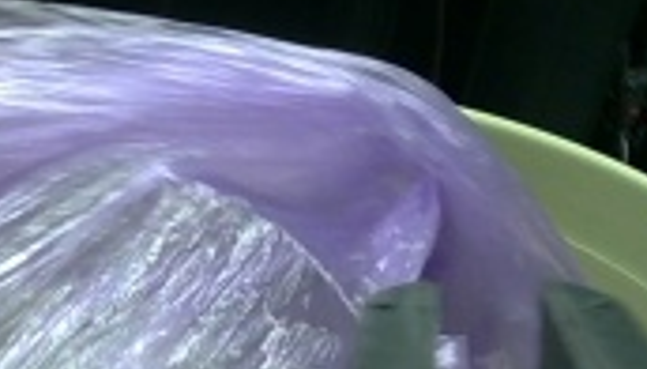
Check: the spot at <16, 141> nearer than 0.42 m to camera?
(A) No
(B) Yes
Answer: B
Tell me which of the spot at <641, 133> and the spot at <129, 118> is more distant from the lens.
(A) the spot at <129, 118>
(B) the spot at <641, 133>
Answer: B
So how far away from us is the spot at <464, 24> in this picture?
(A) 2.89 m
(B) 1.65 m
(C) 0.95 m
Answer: B
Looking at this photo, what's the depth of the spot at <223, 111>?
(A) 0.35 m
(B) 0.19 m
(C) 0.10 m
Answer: B
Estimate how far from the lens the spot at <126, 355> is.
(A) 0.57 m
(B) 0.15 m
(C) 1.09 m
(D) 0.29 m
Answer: B
